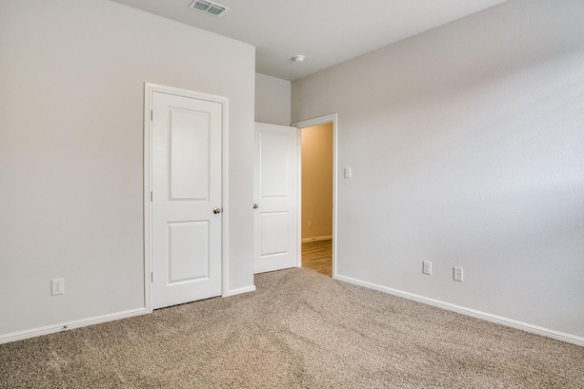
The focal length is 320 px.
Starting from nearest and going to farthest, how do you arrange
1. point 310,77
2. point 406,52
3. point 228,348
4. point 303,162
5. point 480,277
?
point 228,348 < point 480,277 < point 406,52 < point 310,77 < point 303,162

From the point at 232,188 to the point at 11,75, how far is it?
1.88 m

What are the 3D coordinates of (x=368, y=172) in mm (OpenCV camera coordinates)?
(852, -245, 3594)

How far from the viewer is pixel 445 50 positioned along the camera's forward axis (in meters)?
2.92

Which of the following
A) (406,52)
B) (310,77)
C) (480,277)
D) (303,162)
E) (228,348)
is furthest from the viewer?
(303,162)

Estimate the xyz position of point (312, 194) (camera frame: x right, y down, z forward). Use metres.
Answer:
(0.44, 0.00, 6.76)

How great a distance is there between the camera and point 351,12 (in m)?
2.76

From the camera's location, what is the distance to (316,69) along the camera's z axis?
4.14 meters

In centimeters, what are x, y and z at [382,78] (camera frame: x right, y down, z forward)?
(97, -125, 344)

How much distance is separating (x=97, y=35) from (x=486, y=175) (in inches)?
132

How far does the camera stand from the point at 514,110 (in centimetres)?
250

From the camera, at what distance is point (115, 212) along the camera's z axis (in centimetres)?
270

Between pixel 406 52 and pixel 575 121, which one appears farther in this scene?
pixel 406 52

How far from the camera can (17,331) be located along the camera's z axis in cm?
232

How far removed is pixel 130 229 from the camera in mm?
2769

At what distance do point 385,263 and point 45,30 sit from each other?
3.57m

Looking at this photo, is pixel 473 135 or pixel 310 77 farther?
pixel 310 77

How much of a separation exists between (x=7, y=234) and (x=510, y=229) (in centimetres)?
371

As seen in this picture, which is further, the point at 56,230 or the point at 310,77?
the point at 310,77

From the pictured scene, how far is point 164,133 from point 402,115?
2.31 meters

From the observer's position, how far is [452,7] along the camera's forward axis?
8.65 feet

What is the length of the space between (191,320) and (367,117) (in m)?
2.69

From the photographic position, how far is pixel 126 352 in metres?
2.17
